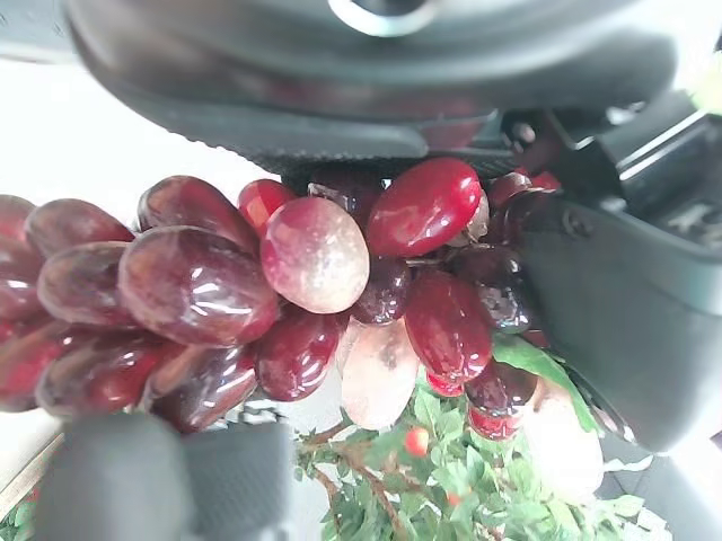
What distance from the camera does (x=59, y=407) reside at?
59 millimetres

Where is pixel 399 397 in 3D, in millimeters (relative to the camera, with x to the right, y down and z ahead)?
(6, 30, 90)

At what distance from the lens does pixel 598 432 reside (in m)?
0.067

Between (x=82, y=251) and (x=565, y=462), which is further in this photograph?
(x=565, y=462)

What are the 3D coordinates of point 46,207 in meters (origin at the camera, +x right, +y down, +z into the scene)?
(-0.069, -0.015, 0.071)

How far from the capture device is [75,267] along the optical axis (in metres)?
0.060

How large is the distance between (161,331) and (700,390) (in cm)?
8.2

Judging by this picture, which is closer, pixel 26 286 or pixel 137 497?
pixel 137 497

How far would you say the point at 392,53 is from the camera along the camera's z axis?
1.48 inches

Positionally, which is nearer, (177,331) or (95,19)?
(95,19)

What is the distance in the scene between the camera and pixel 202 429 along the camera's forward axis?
62mm

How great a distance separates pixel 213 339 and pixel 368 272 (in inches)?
1.21

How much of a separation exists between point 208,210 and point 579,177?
0.199ft

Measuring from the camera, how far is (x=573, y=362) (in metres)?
0.062

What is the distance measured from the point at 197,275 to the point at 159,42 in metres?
0.032

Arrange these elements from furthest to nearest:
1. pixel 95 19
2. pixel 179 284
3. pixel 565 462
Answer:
pixel 565 462 > pixel 179 284 > pixel 95 19

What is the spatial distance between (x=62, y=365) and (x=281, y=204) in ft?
0.160

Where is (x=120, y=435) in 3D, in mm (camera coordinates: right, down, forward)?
(-35, 21, 46)

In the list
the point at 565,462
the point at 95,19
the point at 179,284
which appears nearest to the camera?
the point at 95,19

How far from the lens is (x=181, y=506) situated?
4.7 cm

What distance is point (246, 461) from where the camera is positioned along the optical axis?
0.056m

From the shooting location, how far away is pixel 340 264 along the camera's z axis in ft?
0.200
